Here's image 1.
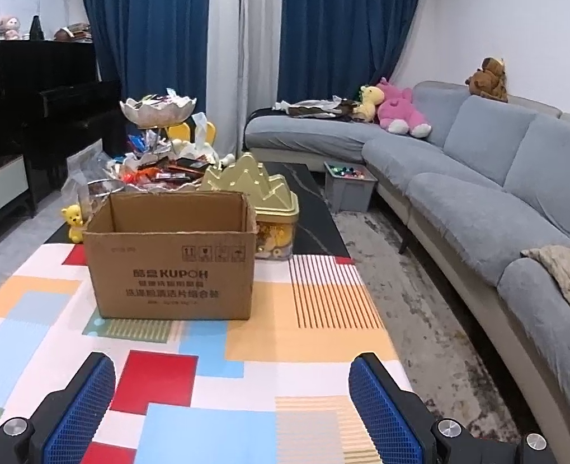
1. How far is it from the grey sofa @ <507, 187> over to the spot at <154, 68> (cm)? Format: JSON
{"result_cm": 260}
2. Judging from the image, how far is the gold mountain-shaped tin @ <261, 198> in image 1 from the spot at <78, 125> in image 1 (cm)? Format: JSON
{"result_cm": 187}
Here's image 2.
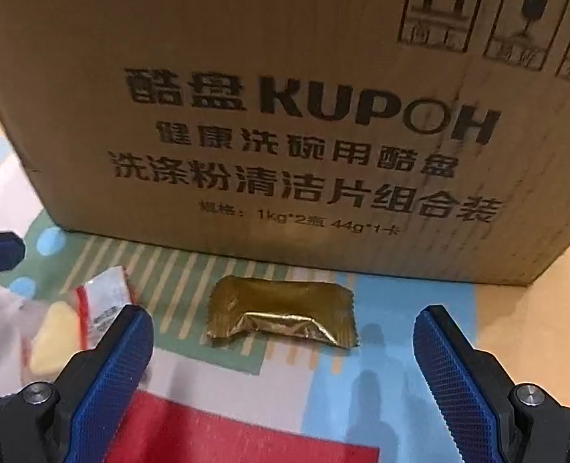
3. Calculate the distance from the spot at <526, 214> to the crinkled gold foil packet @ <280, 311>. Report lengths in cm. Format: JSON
{"result_cm": 10}
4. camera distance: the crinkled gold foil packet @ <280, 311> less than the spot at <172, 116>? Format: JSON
{"result": false}
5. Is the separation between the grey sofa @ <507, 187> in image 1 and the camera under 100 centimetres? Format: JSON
{"result": false}
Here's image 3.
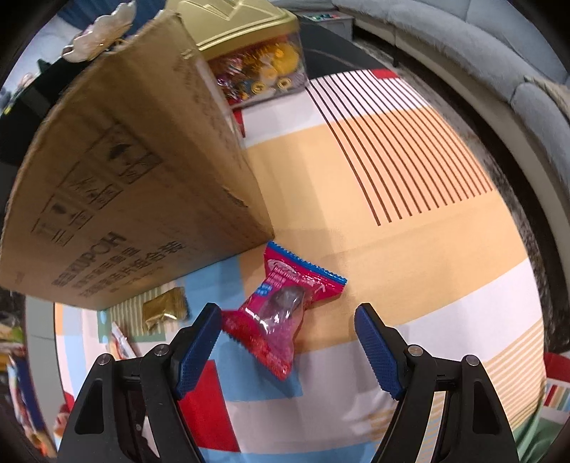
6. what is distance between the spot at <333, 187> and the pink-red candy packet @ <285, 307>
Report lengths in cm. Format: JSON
{"result_cm": 10}
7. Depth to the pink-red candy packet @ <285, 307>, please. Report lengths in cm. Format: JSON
{"result_cm": 11}
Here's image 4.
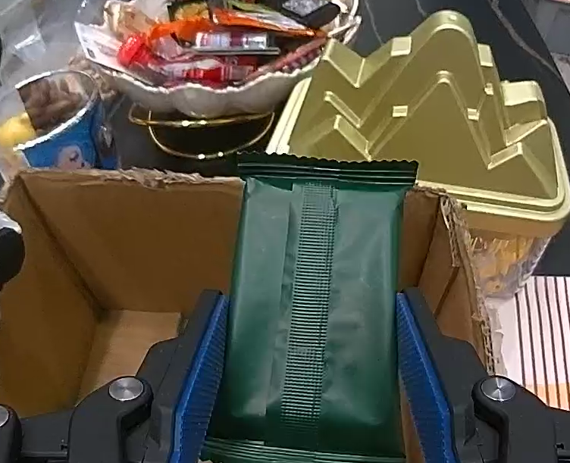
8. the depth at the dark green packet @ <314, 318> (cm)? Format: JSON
{"result_cm": 11}
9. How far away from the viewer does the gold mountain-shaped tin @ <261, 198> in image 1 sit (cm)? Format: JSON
{"result_cm": 63}
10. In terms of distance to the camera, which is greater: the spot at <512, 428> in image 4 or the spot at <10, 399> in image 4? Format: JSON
{"result": "spot at <10, 399> in image 4"}
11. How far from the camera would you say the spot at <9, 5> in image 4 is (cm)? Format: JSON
{"result_cm": 37}
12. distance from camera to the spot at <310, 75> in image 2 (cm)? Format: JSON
{"result_cm": 10}
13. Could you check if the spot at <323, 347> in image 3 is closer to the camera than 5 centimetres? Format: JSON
{"result": false}
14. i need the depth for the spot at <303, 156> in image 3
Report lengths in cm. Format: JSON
{"result_cm": 18}
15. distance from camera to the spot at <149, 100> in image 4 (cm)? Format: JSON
{"result_cm": 37}
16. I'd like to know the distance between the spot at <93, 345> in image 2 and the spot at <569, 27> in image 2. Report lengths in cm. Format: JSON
{"result_cm": 18}
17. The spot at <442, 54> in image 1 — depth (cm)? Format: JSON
{"result_cm": 245}
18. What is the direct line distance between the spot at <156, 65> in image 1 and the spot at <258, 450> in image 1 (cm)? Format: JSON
{"result_cm": 283}
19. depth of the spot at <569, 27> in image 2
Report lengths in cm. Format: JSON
{"result_cm": 7}
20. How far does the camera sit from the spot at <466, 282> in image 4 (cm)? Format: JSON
{"result_cm": 18}
